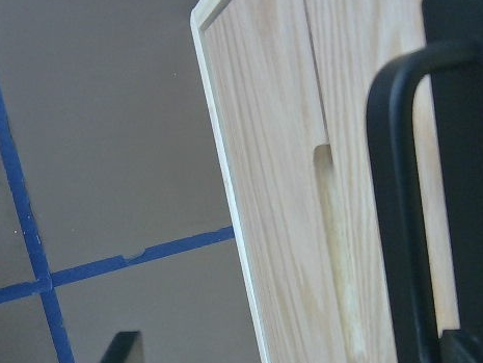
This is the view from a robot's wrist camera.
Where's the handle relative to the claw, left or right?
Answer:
I'd say right.
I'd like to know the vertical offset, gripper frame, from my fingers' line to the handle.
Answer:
Roughly 7.2 cm up.
